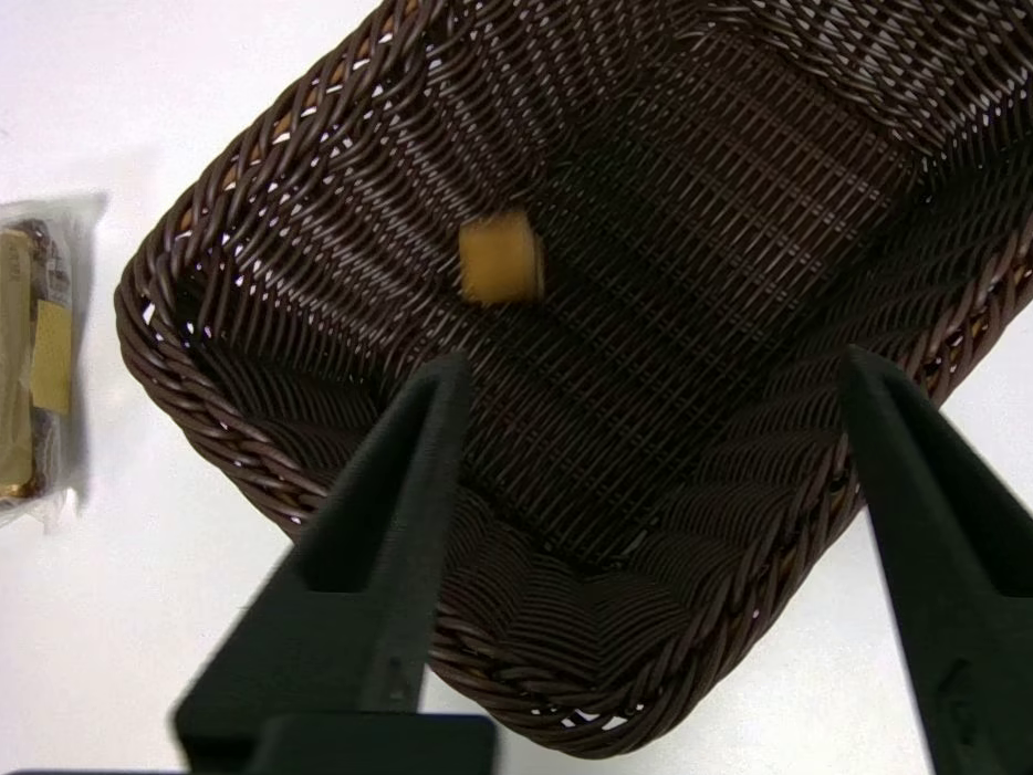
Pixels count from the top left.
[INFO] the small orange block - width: 35 mm
